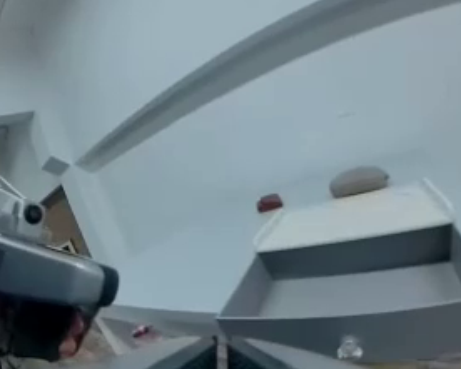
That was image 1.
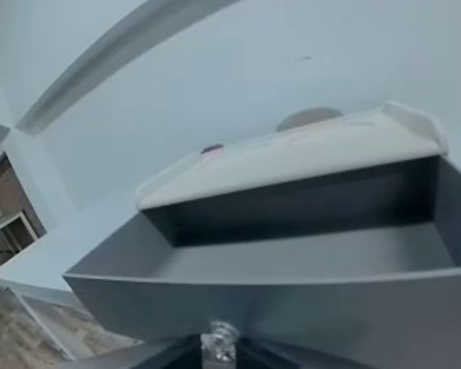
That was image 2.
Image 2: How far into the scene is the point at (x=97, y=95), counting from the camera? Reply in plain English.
The z-distance from the camera to the point at (x=97, y=95) is 139.1 centimetres.
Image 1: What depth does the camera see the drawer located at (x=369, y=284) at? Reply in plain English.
The distance between the lens and the drawer located at (x=369, y=284) is 25.2 centimetres.
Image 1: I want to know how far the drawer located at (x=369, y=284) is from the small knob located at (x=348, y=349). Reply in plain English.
Taking depth into account, the drawer located at (x=369, y=284) and the small knob located at (x=348, y=349) are 11.4 centimetres apart.
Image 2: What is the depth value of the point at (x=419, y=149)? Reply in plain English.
The photo places the point at (x=419, y=149) at a depth of 12.8 centimetres.
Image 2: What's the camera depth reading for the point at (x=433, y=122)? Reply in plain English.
The depth at the point at (x=433, y=122) is 12.7 centimetres.
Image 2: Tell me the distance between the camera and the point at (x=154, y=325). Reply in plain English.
The camera sees the point at (x=154, y=325) at a depth of 11.9 centimetres.
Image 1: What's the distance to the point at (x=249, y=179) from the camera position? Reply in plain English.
The camera is separated from the point at (x=249, y=179) by 139.3 centimetres.
